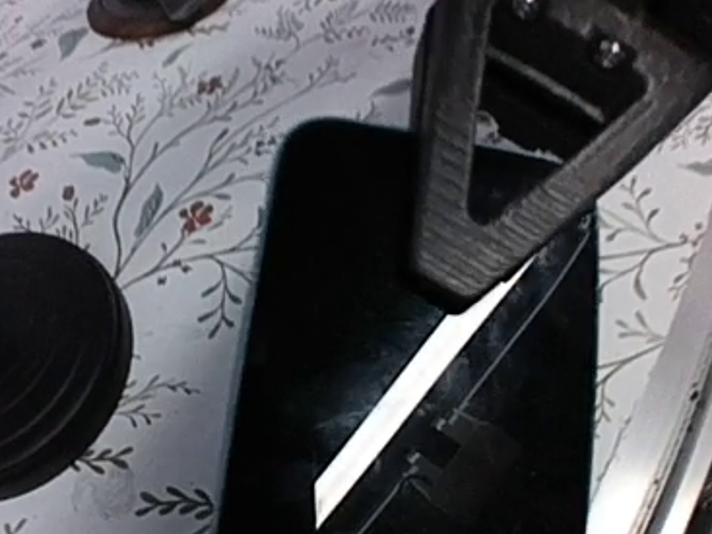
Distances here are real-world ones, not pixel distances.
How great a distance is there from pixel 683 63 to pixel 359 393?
0.098 meters

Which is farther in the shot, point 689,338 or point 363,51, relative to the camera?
point 363,51

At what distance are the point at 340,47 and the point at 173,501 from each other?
0.785ft

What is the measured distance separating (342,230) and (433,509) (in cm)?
5.6

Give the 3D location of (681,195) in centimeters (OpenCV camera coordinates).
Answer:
(14.1, -3.1, 26.2)

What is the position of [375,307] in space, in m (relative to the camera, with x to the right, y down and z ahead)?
(0.004, 0.008, 0.125)

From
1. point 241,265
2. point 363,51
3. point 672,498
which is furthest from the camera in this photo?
point 363,51

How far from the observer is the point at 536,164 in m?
0.132

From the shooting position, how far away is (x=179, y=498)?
0.195m

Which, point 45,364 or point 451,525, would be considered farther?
point 45,364

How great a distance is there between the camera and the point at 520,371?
0.406ft

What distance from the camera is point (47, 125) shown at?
31.0 centimetres

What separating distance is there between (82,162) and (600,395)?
0.801ft

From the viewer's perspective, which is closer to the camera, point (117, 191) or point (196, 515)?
point (196, 515)

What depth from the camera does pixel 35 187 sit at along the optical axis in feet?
0.928

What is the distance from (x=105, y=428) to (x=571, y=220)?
0.546ft

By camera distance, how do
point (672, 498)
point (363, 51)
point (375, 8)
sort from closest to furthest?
point (672, 498), point (363, 51), point (375, 8)

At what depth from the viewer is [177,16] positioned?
0.338m

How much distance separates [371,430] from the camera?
0.117 meters

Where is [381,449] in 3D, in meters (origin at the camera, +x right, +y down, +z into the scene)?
(0.005, 0.033, 0.116)

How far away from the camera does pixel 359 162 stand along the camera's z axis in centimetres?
13.5

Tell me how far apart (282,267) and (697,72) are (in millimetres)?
98

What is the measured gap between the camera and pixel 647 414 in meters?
0.205
